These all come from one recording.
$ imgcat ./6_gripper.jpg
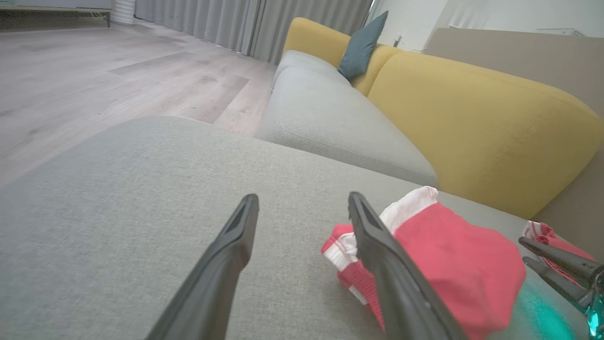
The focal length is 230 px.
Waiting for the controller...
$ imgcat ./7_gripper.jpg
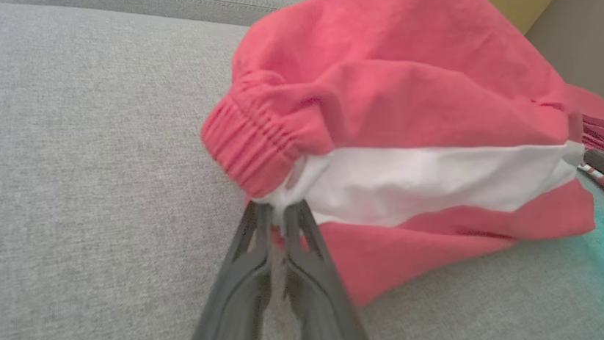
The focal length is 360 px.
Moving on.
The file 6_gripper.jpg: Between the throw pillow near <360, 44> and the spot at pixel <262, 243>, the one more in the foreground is the spot at pixel <262, 243>.
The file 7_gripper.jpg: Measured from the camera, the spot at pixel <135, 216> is 14.6cm away.
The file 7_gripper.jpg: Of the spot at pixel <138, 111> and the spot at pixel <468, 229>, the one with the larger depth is the spot at pixel <138, 111>.
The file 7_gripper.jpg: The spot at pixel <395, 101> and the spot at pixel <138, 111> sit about 13.9cm from each other.
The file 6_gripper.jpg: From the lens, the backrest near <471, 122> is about 70.5cm away.
